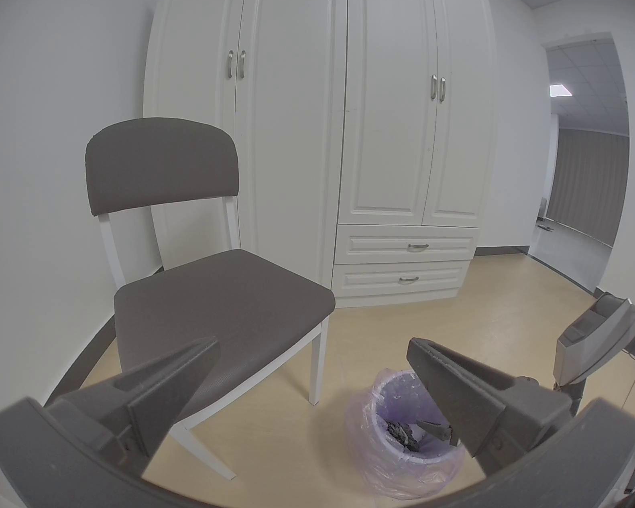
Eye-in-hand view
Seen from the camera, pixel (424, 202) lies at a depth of 33.4 inches.
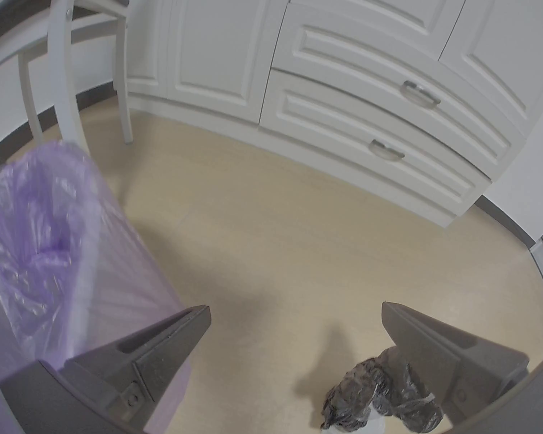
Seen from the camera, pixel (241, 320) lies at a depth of 10.7 inches.
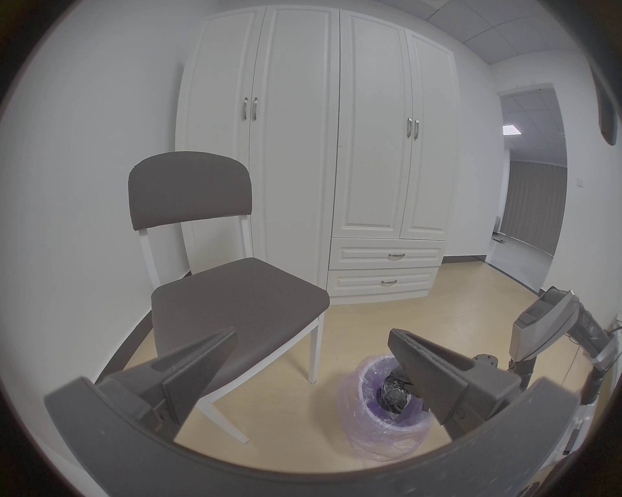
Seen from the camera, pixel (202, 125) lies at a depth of 23.2 inches.
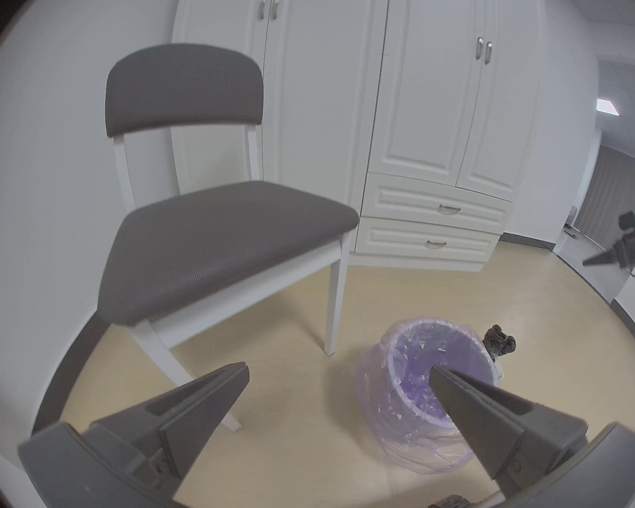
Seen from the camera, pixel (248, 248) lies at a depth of 8.8 inches.
